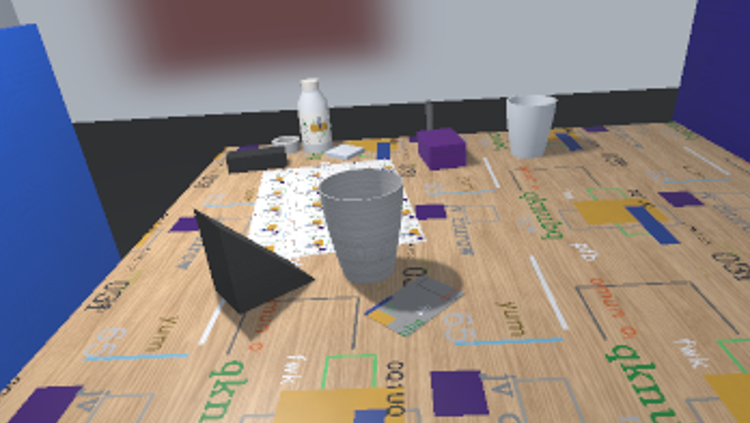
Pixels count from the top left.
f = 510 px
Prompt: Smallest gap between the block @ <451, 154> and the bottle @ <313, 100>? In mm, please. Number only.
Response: 161

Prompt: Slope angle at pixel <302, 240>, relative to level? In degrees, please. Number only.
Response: 0

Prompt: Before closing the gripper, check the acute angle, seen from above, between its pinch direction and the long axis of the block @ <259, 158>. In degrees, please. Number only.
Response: 8

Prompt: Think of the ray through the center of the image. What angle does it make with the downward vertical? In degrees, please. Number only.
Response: 65

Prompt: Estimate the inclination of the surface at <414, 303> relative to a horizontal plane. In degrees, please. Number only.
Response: 0

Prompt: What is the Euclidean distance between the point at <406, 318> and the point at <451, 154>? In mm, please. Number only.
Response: 385

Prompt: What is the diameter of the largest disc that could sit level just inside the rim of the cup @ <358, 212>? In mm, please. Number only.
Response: 80

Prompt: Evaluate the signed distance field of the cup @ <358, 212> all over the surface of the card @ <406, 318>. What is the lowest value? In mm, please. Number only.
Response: 24

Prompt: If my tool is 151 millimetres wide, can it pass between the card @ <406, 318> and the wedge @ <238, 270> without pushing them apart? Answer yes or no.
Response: no

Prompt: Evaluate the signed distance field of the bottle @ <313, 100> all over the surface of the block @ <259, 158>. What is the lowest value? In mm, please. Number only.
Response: 46

